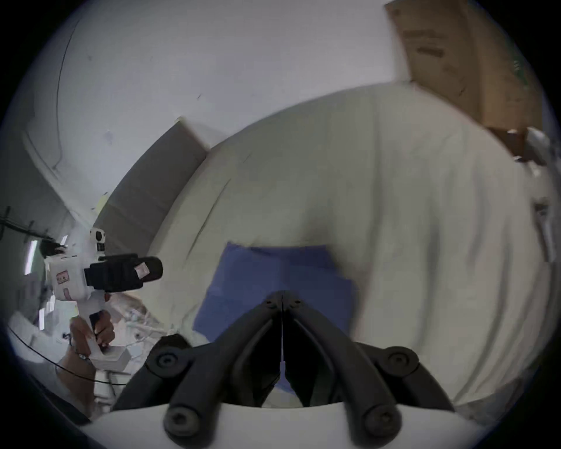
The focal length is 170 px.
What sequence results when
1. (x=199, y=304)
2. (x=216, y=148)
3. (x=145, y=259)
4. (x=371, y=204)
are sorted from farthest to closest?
(x=216, y=148) > (x=199, y=304) > (x=371, y=204) > (x=145, y=259)

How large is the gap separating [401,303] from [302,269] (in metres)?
0.15

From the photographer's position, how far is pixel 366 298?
17.6 cm

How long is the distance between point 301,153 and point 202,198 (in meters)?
0.44

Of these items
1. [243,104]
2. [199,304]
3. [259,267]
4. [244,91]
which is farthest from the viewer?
[243,104]

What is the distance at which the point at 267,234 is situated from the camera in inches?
12.81

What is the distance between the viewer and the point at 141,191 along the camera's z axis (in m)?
0.71

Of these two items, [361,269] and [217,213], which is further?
[217,213]

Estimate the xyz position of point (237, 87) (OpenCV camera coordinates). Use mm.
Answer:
(-261, -846, 773)

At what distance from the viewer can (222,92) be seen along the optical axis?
2.634 ft

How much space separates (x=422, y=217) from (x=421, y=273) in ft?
0.29

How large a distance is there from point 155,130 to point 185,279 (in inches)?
59.63

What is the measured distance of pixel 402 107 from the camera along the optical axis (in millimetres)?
353

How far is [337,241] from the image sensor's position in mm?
243

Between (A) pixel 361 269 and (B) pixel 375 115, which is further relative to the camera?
(B) pixel 375 115

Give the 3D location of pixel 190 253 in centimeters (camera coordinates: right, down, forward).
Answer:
(-26.9, 8.7, 44.7)

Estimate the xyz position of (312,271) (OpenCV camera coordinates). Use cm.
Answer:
(4.7, 6.7, 23.2)

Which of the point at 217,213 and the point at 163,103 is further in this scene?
the point at 163,103

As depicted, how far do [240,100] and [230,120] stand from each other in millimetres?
181

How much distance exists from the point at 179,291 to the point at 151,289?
264 millimetres

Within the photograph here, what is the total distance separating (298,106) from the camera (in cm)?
74.8

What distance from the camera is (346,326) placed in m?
0.17

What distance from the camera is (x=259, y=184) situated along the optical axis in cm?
45.0
